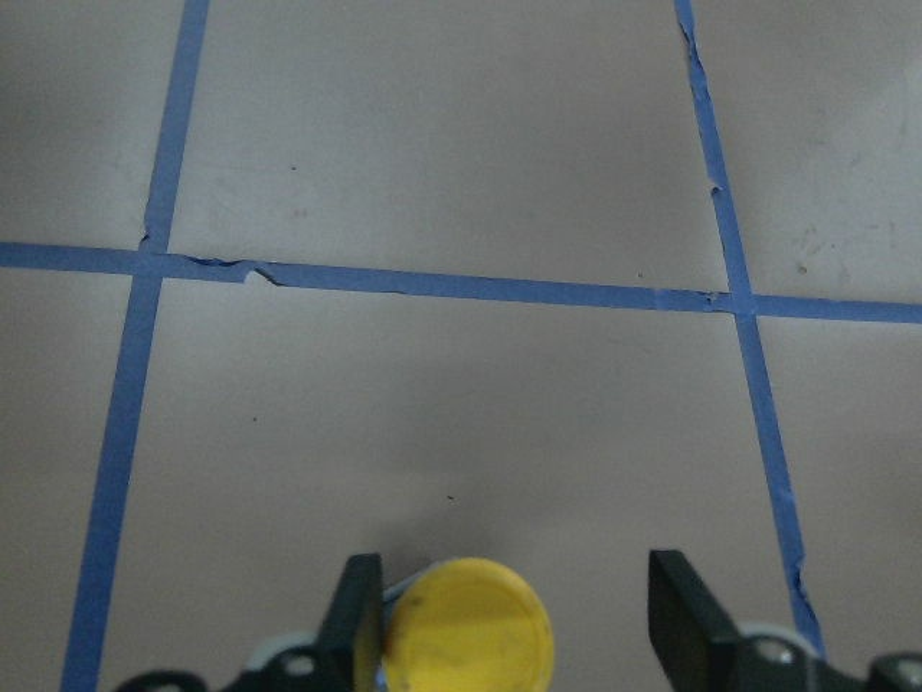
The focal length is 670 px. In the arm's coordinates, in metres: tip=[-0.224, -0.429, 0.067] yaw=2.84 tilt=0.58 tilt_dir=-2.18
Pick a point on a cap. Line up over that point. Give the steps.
Cap: pixel (467, 632)
Spot straight below the gripper: (513, 587)
Offset right in the image ≈ -0.011 m
Offset up in the image ≈ -0.010 m
Image right, in the arm's axes = (cos(yaw), sin(yaw)) = (cos(2.84), sin(2.84)) = (-0.955, 0.297)
Image up, in the arm's axes = (-sin(yaw), cos(yaw)) = (-0.297, -0.955)
Move = offset right · image right + offset up · image up = -0.011 · (-0.955, 0.297) + (-0.010) · (-0.297, -0.955) = (0.013, 0.006) m
New position = tip + move = (-0.224, -0.429) + (0.013, 0.006) = (-0.211, -0.423) m
Length of the move = √(0.013² + 0.006²) = 0.014 m
Lined up already (within 0.02 m)? 0.014 < 0.02, so yes
